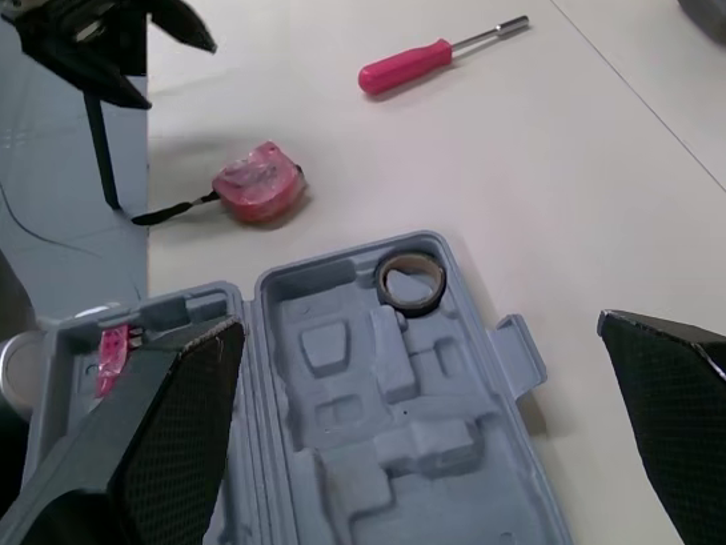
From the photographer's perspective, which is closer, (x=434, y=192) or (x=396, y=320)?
(x=396, y=320)

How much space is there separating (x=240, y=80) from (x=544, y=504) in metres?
0.422

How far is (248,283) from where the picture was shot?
34.5 cm

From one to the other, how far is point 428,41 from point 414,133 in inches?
4.94

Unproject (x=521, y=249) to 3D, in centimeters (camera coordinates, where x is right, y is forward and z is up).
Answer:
(10.1, 32.8, 1.5)

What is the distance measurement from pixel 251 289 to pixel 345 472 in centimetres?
13.9

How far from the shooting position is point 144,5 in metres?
0.350

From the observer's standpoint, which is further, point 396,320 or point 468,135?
point 468,135

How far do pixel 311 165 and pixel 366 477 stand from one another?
241 millimetres

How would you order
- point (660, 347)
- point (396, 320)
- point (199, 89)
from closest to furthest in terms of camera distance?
point (660, 347), point (396, 320), point (199, 89)

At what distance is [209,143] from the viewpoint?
43.5 cm

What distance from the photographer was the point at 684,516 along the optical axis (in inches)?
2.91

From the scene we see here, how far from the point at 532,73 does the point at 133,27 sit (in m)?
0.304

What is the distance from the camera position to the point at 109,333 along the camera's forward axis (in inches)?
12.37

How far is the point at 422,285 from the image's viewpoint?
31.3 cm

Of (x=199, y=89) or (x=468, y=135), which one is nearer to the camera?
(x=468, y=135)

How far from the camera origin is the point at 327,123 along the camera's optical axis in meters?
0.430

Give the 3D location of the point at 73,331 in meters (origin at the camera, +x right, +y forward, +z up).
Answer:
(-0.174, 0.316, -0.035)

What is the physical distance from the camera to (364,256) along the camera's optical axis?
32.3cm

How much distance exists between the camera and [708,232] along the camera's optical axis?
1.052 ft

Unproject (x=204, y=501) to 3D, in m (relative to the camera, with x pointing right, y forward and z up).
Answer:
(-0.024, 0.077, -0.034)

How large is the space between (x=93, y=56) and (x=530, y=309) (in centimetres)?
30.9

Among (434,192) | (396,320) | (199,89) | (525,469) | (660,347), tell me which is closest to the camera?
(660,347)
